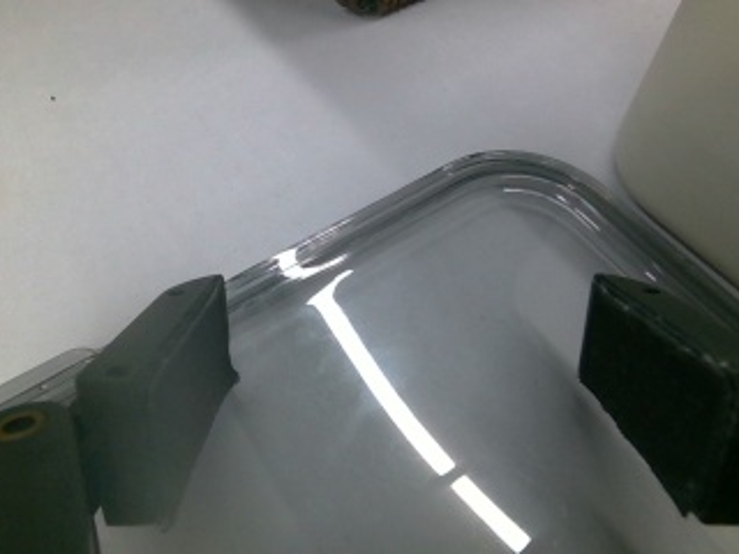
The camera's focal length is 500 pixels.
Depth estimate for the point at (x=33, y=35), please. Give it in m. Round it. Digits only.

0.17

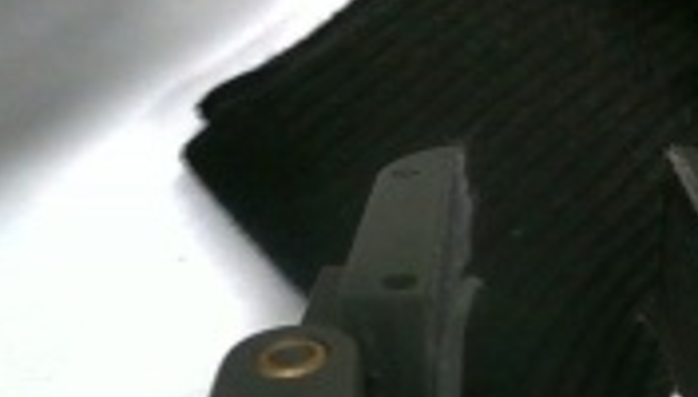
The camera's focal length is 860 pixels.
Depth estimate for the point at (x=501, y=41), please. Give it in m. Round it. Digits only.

0.13

